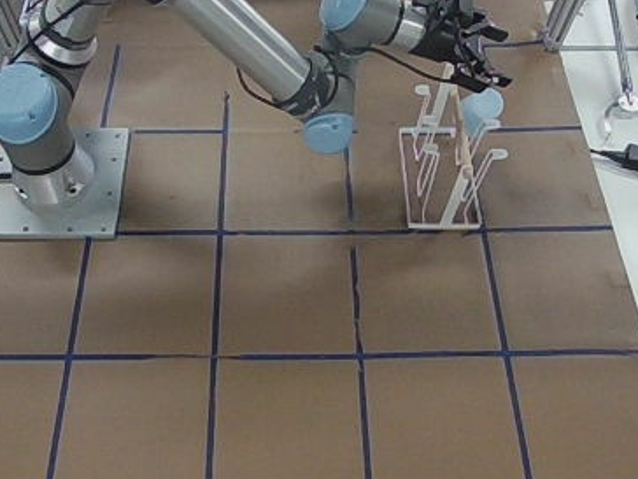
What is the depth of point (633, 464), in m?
0.97
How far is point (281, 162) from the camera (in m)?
1.26
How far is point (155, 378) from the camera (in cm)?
104.8
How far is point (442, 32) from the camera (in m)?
0.98
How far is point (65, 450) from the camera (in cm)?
99.0
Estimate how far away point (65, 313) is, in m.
1.11
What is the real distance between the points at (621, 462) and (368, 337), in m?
0.42
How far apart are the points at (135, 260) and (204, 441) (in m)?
0.35
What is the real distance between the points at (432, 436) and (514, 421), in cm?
13.1
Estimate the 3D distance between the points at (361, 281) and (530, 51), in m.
0.68
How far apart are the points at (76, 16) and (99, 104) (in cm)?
33.7
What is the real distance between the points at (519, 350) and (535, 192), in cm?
32.8
